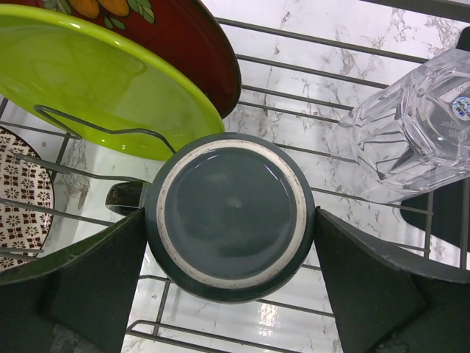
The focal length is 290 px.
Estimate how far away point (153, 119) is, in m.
0.172
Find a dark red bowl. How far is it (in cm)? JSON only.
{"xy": [210, 51], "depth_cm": 15.3}
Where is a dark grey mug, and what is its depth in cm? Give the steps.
Position in the image: (232, 212)
Endpoints: (170, 158), (290, 278)
Span in pixels = √((290 − 170)² + (278 − 158)²) = 170 px
Physical span ≈ 7.8 cm
Depth = focal length × physical span ÷ span in pixels = 290 × 7.8 ÷ 170 = 13.3 cm
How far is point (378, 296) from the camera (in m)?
0.082
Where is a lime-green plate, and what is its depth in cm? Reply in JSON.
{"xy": [95, 81], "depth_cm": 14.6}
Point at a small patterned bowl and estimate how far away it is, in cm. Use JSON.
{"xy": [22, 198], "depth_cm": 21.1}
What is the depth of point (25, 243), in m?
0.206
